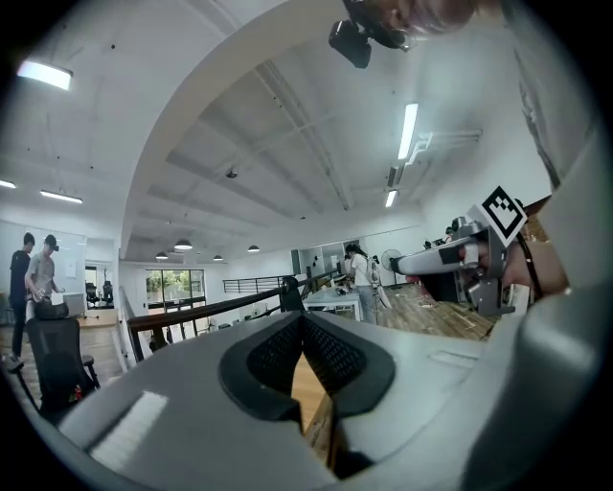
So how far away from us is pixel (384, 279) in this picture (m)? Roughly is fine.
around 5.34 m
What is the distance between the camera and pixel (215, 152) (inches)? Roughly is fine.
around 99 in
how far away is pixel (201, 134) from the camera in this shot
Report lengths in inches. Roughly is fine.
around 78 in
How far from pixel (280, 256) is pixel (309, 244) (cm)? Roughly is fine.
around 166 cm
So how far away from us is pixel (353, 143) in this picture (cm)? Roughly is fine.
around 256 cm
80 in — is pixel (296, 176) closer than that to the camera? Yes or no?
no
